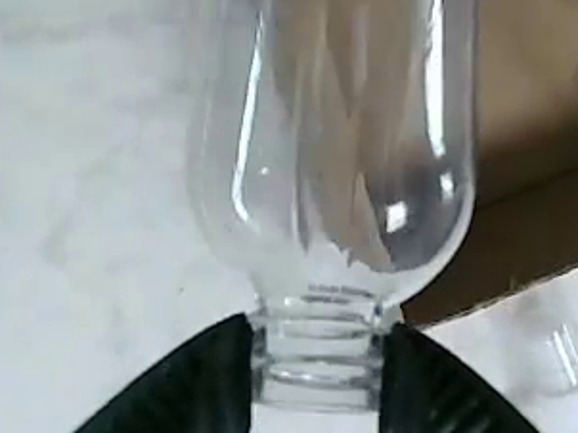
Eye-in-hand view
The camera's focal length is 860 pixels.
camera distance difference the spot at pixel (x=531, y=56) vs the spot at pixel (x=265, y=91) - 5.4 inches
the spot at pixel (x=343, y=236) depth estimate - 5.4 inches
depth reading for the spot at pixel (x=548, y=261) - 9.3 inches
